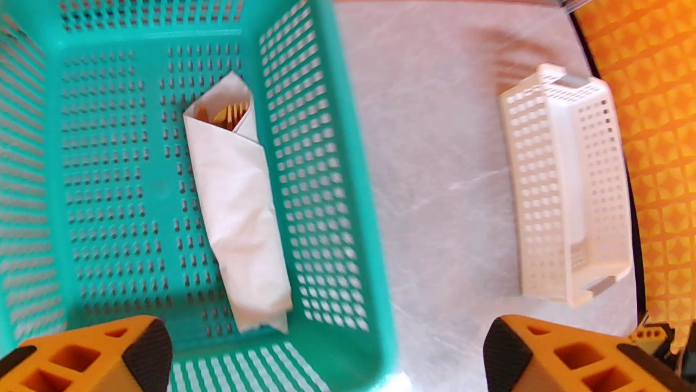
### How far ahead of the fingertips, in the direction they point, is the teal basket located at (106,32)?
Approximately 10.4 inches.

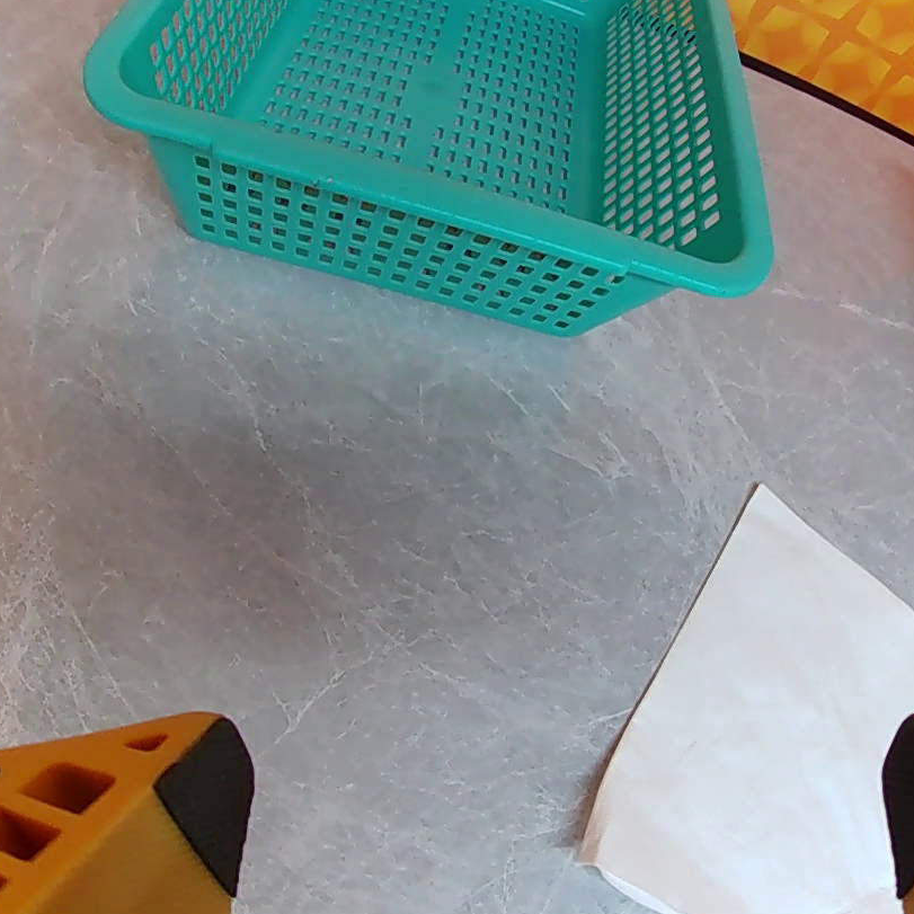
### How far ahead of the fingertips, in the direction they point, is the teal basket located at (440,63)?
Approximately 15.5 inches.

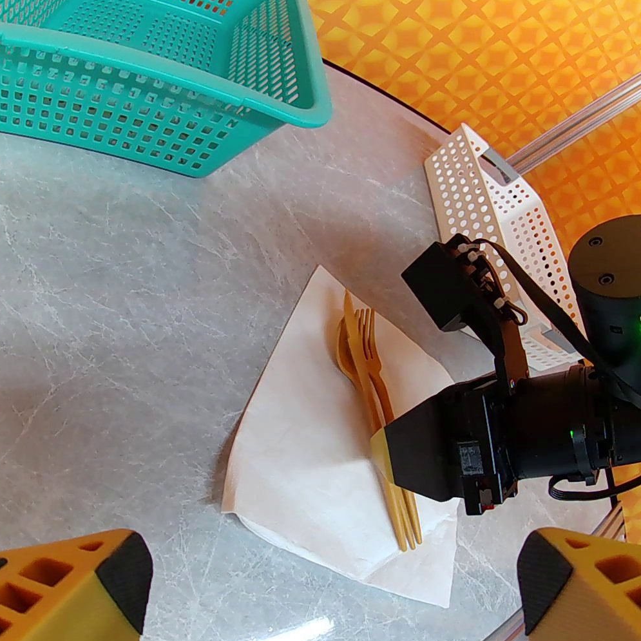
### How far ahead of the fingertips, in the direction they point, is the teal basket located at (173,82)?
Approximately 6.0 inches.

